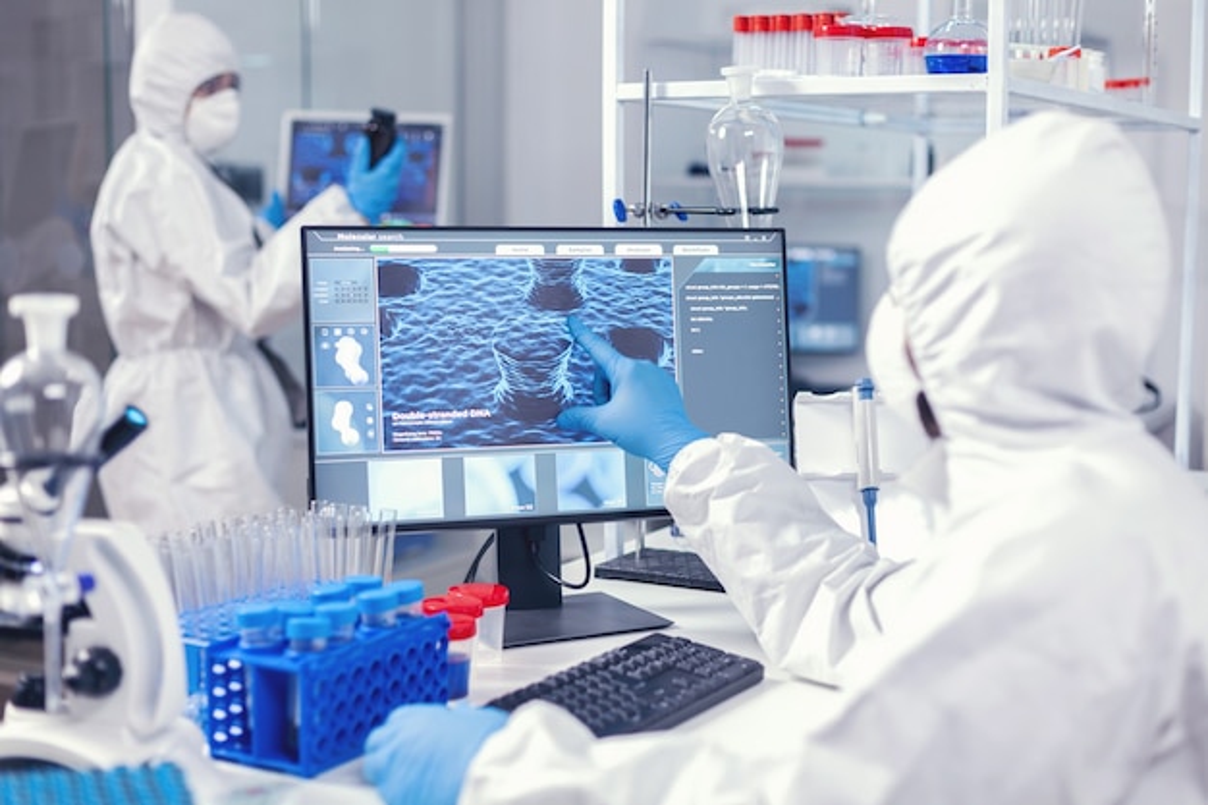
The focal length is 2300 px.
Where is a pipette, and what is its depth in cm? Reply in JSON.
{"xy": [865, 452], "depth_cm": 257.7}
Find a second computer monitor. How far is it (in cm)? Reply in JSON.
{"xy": [334, 151], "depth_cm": 462.6}
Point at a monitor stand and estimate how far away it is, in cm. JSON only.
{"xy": [549, 599], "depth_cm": 251.8}
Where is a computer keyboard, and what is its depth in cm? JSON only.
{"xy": [643, 686], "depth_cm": 218.8}
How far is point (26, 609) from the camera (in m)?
1.99
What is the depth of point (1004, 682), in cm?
175.7
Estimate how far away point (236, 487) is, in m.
3.99
